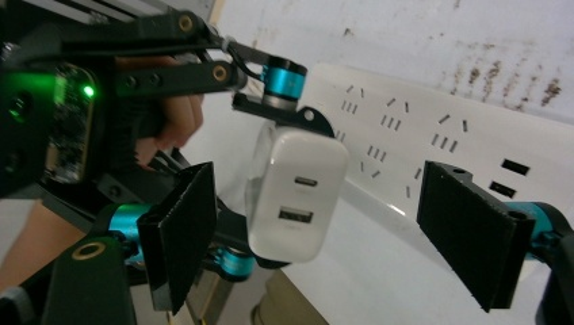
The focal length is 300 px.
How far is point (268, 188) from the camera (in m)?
0.084
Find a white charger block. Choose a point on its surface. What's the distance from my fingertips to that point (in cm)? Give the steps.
Where the fingertips would meet: pixel (309, 179), depth ~ 11.2 cm
White charger block: pixel (302, 159), depth ~ 8.3 cm
Forward = object depth - fingertip depth = 8.3 - 11.2 = -2.9 cm
Right of the fingertips ~ -0.4 cm
Down from the fingertips ~ -0.7 cm
Total distance = sqrt(forward**2 + right**2 + down**2) = sqrt((-2.9)**2 + (-0.4)**2 + (-0.7)**2) = 3.0 cm
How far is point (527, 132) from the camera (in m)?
0.159
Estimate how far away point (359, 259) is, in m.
0.255
